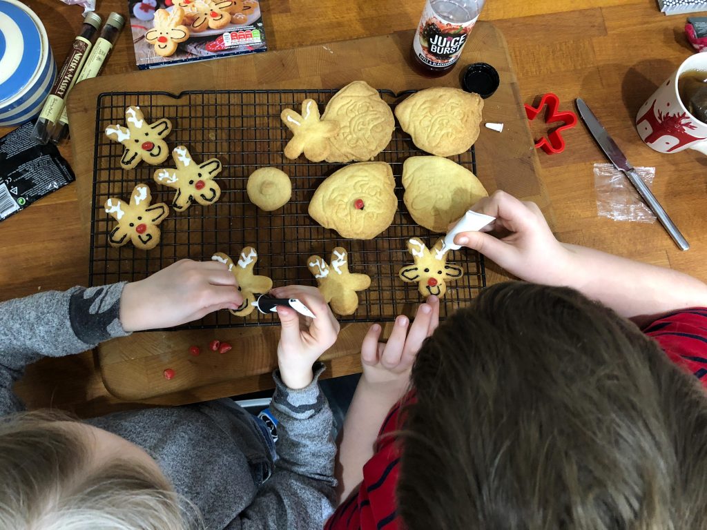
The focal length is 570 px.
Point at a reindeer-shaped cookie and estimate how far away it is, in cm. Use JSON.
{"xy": [245, 278], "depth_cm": 59.5}
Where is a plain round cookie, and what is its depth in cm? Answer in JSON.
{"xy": [268, 188], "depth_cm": 60.3}
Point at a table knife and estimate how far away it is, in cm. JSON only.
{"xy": [628, 171], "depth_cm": 66.0}
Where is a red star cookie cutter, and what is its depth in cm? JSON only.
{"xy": [551, 118], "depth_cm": 66.7}
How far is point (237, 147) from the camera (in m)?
0.632
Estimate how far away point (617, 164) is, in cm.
66.1
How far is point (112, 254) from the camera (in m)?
0.599
